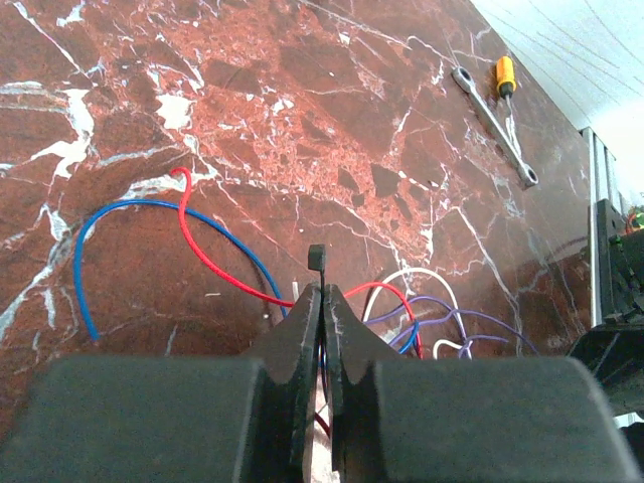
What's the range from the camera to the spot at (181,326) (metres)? 0.140 metres, roughly.
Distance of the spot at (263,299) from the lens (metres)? Roughly 0.164 metres.
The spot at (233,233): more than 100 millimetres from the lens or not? yes
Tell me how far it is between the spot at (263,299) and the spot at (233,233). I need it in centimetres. My estimate is 3.1 centimetres.
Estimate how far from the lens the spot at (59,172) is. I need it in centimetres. I'd estimate 13.8 centimetres.
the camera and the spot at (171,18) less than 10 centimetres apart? no
